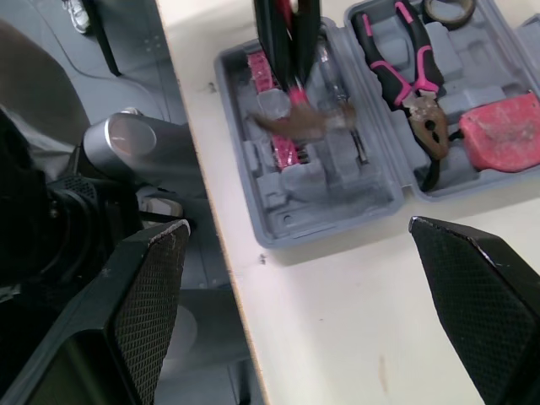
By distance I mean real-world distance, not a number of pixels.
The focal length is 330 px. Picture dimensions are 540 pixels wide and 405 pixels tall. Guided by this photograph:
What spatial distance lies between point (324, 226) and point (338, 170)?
0.162 ft

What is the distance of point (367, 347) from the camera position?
247 millimetres

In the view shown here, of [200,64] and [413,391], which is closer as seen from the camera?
[413,391]

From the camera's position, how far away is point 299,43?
0.682 feet

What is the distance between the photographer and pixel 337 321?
25.6 centimetres

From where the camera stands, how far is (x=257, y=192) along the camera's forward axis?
11.19 inches

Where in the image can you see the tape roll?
(443, 11)

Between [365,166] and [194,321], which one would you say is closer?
[365,166]

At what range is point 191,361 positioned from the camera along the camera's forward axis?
1.159 ft

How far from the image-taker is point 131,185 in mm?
424

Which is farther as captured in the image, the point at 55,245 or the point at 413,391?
the point at 55,245

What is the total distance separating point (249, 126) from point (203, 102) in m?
0.06

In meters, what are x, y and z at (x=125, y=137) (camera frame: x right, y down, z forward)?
(-0.179, -0.080, 0.403)

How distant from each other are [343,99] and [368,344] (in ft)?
0.66

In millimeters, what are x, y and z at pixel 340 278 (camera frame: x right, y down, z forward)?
(55, 60, 262)

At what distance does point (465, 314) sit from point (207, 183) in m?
0.26

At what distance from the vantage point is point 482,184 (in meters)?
0.25

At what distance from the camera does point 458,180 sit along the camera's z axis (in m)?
0.25

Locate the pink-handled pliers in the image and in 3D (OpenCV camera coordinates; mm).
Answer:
[428,71], at (132, -110, 274)
